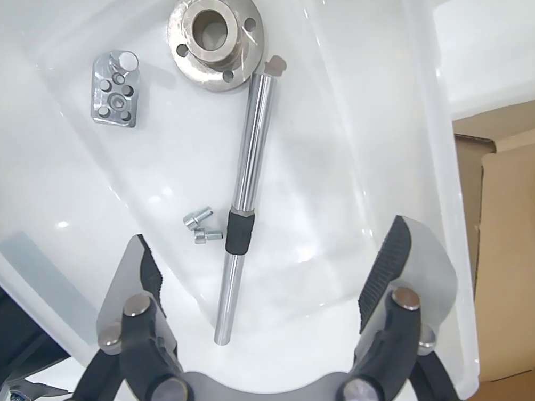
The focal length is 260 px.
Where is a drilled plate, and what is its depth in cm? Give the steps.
Position in the image: (115, 90)
Endpoints: (112, 124), (117, 50)
Size in pixels = √((117 − 112)² + (124 − 50)²) = 74 px
Real size ≈ 4.6 cm
Distance = focal length × real size / size in pixels = 260 × 4.6 / 74 = 16.2 cm
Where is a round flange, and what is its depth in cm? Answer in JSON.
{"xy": [217, 46], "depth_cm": 14.9}
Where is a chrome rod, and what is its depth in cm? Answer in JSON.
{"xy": [247, 159], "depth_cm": 18.1}
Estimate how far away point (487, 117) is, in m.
0.153
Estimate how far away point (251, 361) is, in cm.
27.1
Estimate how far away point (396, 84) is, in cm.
16.4
